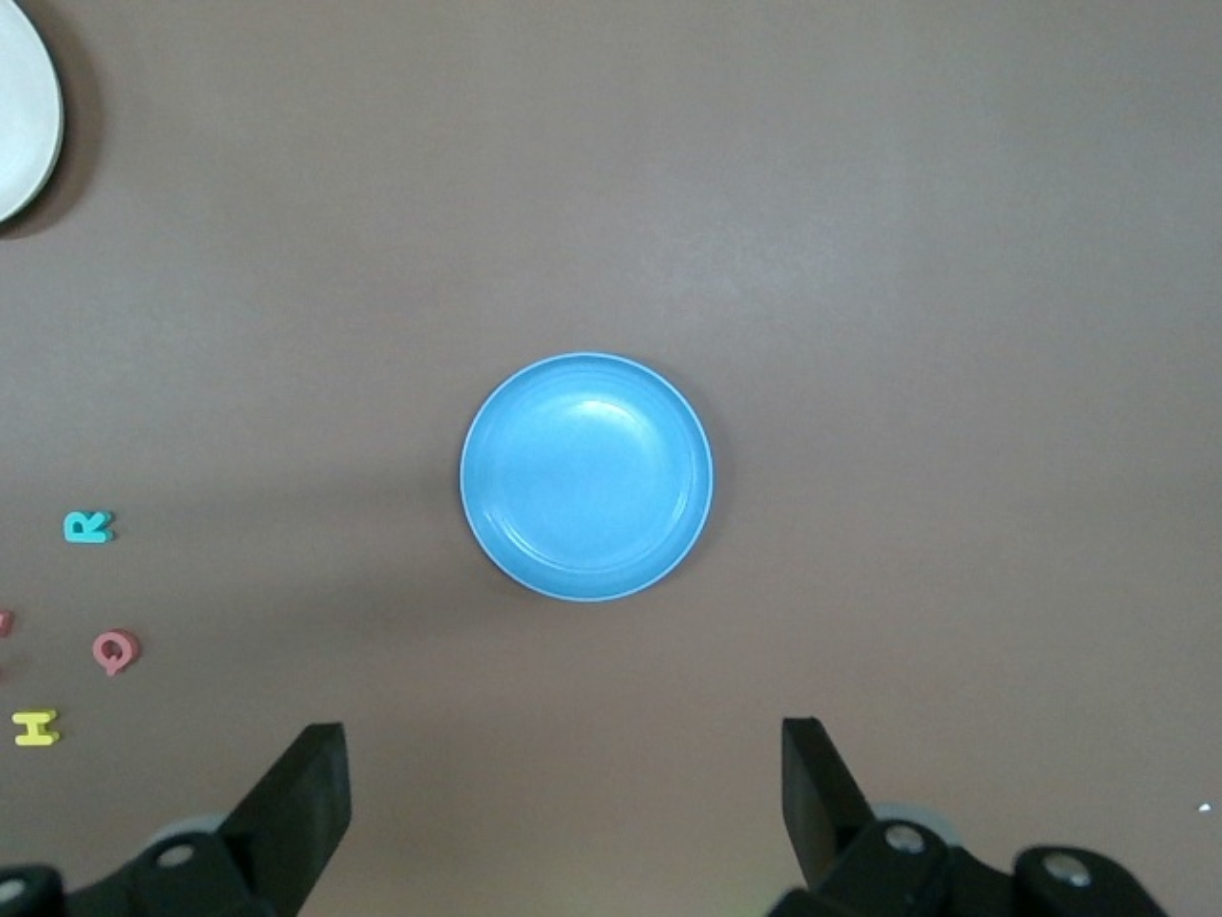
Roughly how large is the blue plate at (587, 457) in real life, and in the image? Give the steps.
True size ~ 19.8 cm
Edges: (461, 477), (713, 477)
Size in the image = 713 - 461 = 252 px
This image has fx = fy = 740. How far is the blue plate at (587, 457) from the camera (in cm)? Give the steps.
Depth = focal length * true size / size in the image = 740 * 19.8 / 252 = 58.1 cm
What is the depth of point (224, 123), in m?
0.564
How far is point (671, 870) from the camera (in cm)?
65.3
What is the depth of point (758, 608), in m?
0.616
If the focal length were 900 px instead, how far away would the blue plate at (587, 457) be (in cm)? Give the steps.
Depth = focal length * true size / size in the image = 900 * 19.8 / 252 = 70.7 cm
